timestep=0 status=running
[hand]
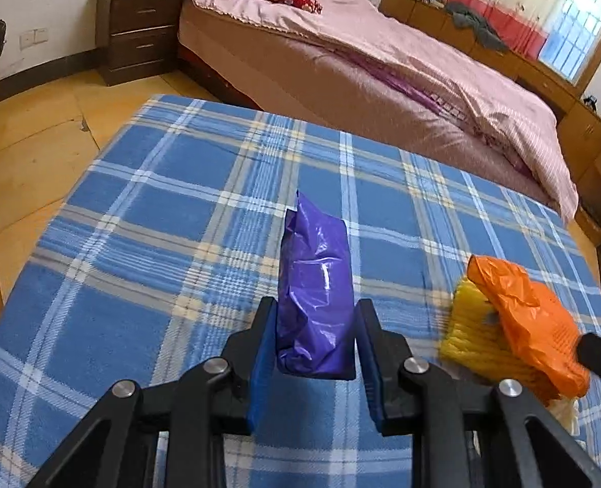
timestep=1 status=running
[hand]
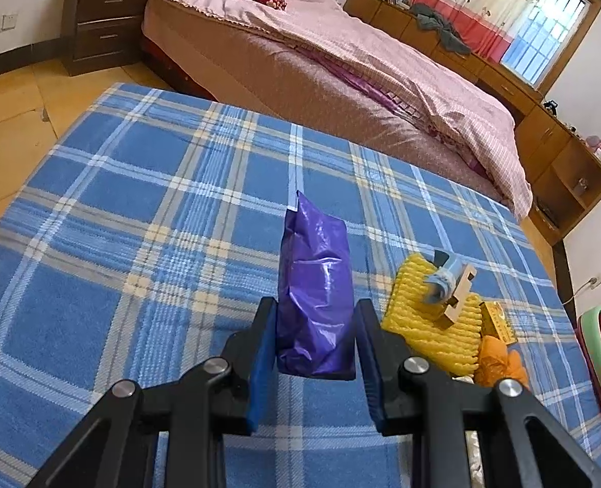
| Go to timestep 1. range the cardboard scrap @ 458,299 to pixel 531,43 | 148.8 inches. |
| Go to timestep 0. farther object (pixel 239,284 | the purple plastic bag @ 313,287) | Pixel 239,284. |
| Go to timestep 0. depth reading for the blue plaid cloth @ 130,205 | 7.1 inches. |
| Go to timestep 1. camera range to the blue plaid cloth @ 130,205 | 7.0 inches. |
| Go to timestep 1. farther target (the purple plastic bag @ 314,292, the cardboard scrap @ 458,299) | The cardboard scrap. |
